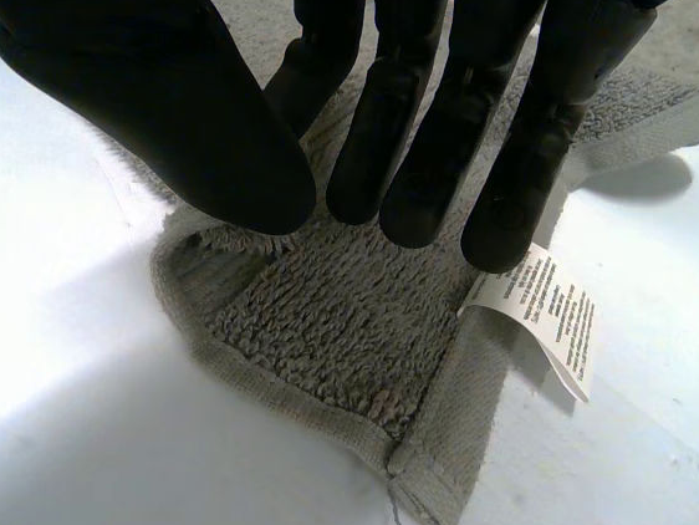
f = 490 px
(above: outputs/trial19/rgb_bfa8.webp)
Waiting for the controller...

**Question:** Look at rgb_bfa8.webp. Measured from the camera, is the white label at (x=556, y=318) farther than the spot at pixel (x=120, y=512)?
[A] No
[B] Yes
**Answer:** [B]

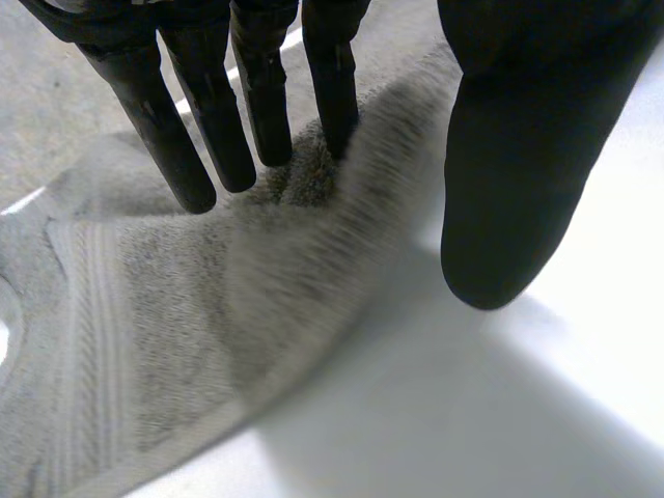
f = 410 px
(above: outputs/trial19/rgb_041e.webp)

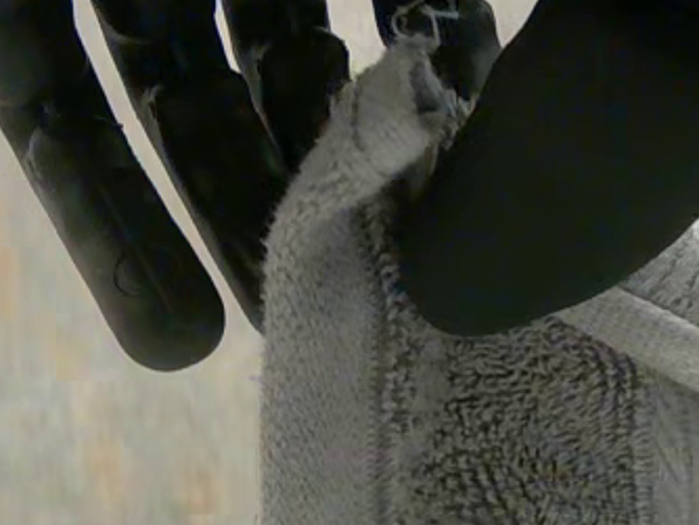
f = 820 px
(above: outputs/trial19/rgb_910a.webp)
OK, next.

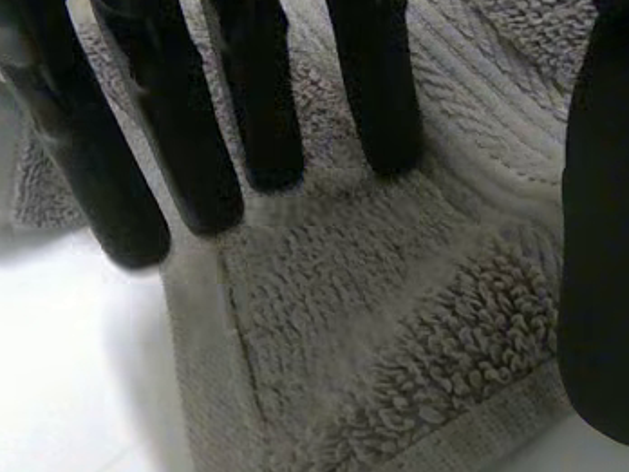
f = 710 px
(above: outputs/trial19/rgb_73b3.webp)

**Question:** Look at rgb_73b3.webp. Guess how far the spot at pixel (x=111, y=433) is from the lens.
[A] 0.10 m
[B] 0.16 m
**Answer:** [B]

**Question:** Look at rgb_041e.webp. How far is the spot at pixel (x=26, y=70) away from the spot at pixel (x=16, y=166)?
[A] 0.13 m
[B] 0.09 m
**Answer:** [A]

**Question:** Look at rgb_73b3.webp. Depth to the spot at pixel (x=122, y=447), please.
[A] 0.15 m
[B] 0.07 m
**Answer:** [A]

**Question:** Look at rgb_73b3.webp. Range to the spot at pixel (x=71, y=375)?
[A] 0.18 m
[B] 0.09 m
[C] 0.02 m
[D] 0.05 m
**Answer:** [A]

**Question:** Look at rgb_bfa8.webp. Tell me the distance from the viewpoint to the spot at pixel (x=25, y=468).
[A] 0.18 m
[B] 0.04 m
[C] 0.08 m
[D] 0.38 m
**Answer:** [C]

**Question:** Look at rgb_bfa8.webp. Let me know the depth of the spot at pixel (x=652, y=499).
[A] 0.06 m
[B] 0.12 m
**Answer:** [B]

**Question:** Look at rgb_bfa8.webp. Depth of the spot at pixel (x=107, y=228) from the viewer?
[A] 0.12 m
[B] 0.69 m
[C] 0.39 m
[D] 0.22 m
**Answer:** [A]

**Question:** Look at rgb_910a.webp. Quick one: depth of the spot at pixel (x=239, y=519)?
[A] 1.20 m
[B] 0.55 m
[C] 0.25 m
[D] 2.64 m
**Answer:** [B]

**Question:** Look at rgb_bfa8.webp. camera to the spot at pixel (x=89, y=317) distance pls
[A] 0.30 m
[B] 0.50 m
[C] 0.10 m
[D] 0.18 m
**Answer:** [C]

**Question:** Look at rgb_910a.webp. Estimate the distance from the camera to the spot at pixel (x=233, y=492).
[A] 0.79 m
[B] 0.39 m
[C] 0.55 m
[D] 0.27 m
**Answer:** [C]

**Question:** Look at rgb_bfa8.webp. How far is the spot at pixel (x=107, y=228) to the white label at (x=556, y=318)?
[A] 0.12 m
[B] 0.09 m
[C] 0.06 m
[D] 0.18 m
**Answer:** [A]

